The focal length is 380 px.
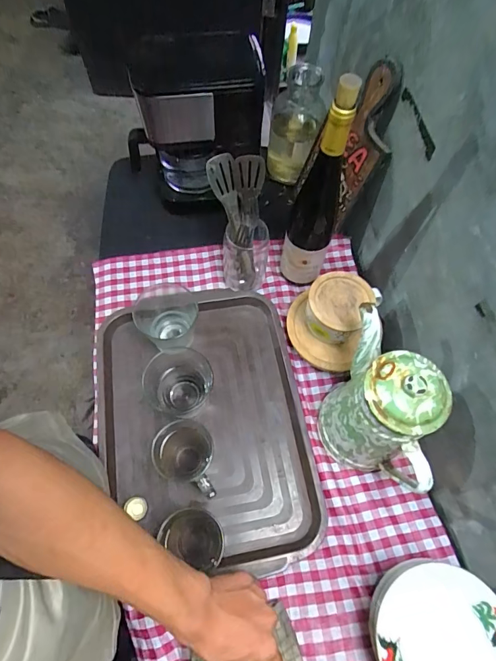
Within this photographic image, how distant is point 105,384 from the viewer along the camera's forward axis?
61.8 cm

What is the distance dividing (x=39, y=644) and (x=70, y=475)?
0.160m

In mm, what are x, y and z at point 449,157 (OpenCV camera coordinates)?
(247, -211, 469)

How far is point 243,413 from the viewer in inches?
23.71

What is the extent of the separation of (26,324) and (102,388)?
0.949m

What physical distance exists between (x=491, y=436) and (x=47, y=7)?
2.177 metres

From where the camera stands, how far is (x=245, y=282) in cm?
69.5

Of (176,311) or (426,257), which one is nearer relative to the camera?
(426,257)

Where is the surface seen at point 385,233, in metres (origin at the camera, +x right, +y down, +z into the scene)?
(0.236, -0.167, 0.657)

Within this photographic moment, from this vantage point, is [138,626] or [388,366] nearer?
[388,366]

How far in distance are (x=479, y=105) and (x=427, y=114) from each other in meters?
0.105

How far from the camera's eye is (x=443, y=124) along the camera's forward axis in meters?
0.478

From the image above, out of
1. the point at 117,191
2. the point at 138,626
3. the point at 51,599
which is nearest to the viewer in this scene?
the point at 51,599

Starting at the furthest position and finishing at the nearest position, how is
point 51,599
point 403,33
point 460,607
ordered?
point 403,33, point 460,607, point 51,599

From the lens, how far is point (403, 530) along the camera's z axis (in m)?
0.525

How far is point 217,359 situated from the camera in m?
0.636

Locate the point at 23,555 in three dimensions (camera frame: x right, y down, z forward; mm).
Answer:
(-151, 151, 258)

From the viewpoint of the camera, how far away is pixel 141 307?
65.6 centimetres

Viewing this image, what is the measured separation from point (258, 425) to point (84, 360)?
953mm

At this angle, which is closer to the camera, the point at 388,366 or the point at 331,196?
the point at 388,366

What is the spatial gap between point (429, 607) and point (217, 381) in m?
0.388

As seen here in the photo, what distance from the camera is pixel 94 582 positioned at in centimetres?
28.5

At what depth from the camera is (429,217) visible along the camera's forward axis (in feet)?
1.689
